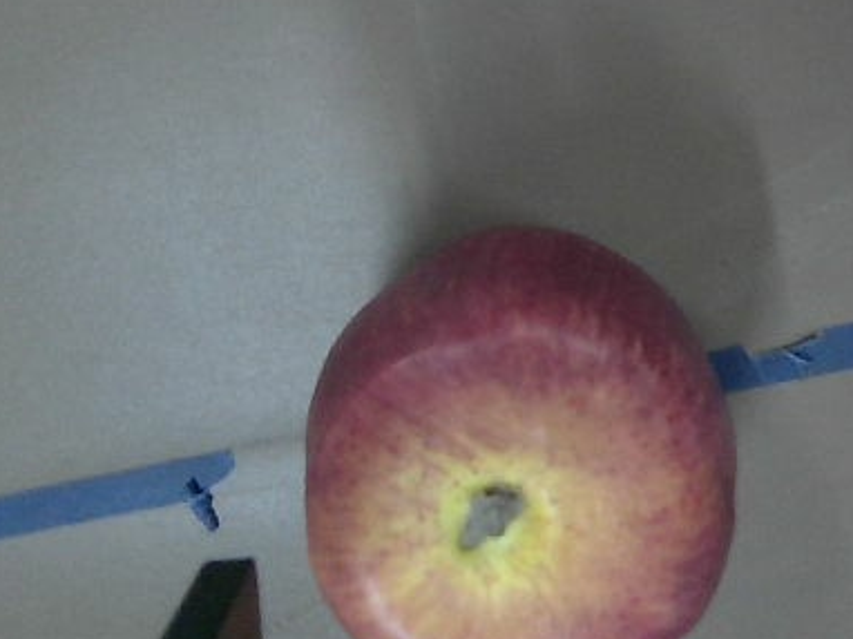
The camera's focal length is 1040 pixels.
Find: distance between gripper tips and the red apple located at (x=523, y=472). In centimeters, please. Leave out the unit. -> 2
